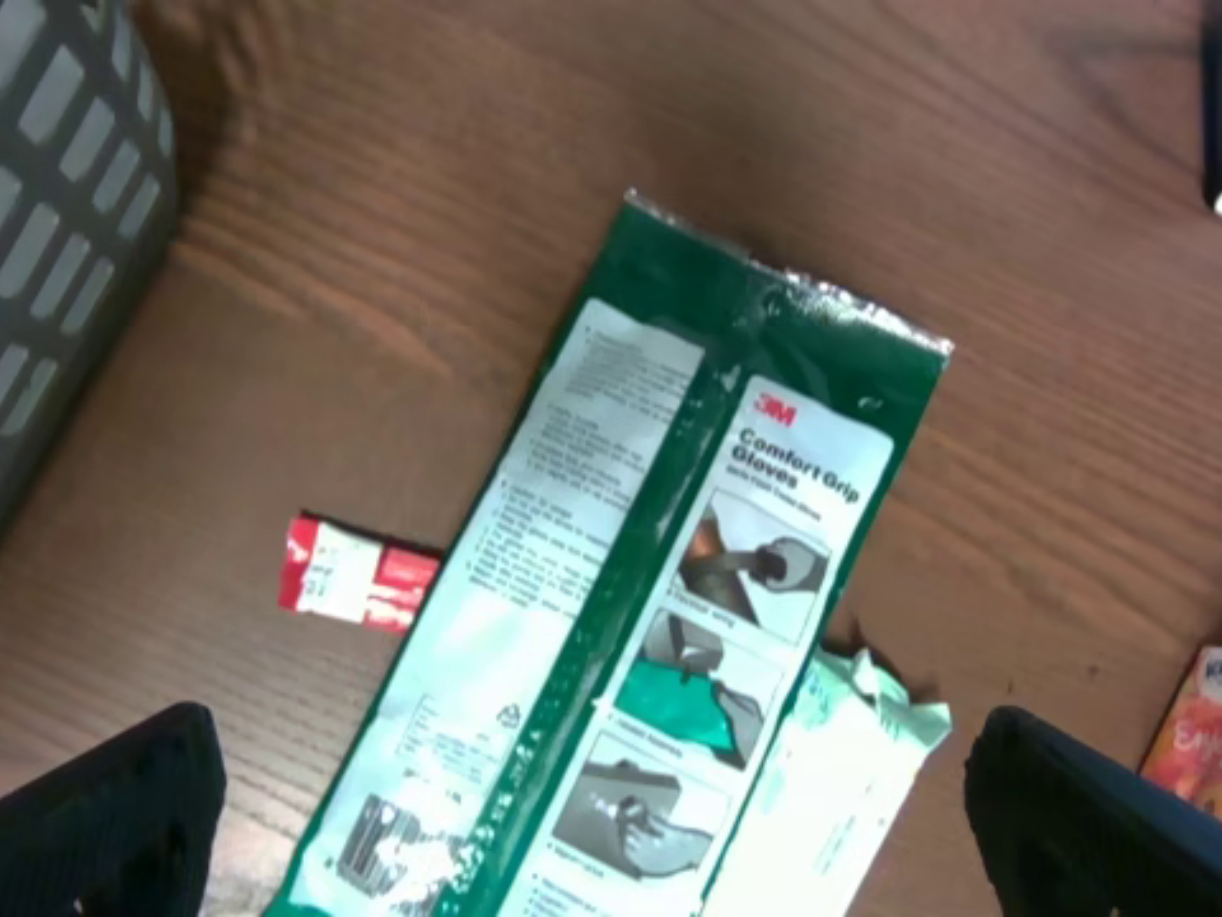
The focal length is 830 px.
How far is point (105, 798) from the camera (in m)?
0.076
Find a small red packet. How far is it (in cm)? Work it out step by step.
Location: (360, 574)
Endpoints: (286, 557), (422, 599)
Size in pixels = sqrt((422 - 286)^2 + (599 - 557)^2) = 142 px
True size: about 5.2 cm
Depth = focal length * true size / size in pixels = 830 * 5.2 / 142 = 30.4 cm
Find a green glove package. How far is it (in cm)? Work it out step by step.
Location: (540, 793)
Endpoints: (453, 549), (790, 717)
Size in pixels = sqrt((790 - 453)^2 + (717 - 549)^2) = 377 px
True size: about 13.3 cm
Depth = focal length * true size / size in pixels = 830 * 13.3 / 377 = 29.3 cm
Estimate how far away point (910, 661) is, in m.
0.331
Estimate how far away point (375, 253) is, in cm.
32.4
